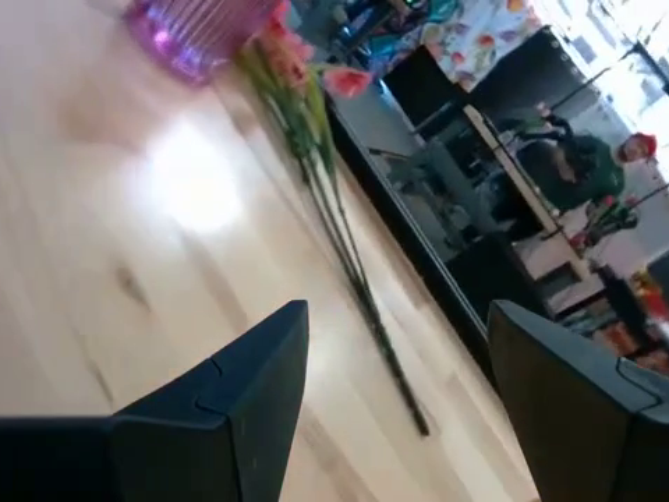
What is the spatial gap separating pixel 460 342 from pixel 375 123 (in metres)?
3.914

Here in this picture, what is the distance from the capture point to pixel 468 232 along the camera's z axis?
2.838 meters

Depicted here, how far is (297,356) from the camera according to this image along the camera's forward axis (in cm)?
9.2

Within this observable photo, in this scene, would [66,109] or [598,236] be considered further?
[598,236]

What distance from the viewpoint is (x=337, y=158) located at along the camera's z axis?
0.423 meters

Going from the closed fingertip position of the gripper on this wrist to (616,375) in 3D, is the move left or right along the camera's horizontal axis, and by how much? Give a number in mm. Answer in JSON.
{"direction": "right", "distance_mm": 25}

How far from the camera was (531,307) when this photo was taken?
7.630 feet

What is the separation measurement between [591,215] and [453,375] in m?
2.914

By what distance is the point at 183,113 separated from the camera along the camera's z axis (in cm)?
27.0

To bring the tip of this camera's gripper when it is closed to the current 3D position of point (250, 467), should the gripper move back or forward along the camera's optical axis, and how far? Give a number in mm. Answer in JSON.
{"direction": "back", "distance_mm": 41}

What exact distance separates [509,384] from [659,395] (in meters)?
0.035

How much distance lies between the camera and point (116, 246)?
7.17 inches

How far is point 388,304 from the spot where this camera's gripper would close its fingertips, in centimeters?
22.6

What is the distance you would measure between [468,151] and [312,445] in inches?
110.00

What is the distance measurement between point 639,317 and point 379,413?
9.770 ft

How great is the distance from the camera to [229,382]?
0.068m

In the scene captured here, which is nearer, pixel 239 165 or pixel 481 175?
pixel 239 165

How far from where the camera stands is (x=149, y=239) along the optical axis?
0.646 feet

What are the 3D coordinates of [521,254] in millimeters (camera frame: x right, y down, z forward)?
(1142, 20, 2673)

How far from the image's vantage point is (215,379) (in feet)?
0.224

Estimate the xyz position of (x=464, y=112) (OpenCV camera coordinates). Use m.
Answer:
(0.779, -0.827, 2.635)

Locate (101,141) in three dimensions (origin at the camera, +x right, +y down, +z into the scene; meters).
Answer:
(-0.103, -0.049, 0.208)

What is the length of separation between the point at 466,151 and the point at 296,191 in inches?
104.55

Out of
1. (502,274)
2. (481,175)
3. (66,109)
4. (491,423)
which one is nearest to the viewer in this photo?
(66,109)

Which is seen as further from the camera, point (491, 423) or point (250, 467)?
point (491, 423)

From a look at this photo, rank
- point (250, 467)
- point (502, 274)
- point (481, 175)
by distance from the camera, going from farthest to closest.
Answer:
point (481, 175)
point (502, 274)
point (250, 467)

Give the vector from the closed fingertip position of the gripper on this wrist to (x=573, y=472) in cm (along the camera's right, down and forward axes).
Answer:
(2.0, 1.8, -3.8)
